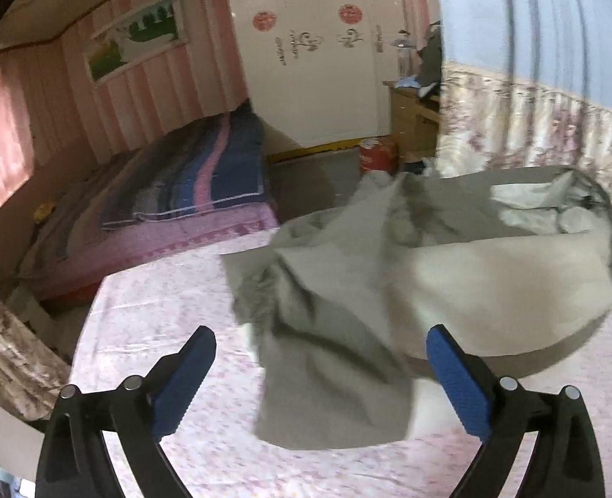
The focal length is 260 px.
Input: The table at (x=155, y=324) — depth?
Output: About 0.32 metres
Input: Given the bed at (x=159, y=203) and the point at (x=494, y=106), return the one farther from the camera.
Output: The bed at (x=159, y=203)
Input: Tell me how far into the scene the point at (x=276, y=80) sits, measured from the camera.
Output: About 1.99 metres
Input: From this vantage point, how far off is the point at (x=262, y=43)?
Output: About 1.74 metres
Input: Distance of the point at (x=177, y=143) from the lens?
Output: About 1.92 metres
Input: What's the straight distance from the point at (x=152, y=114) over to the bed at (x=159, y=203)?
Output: About 2.11 metres
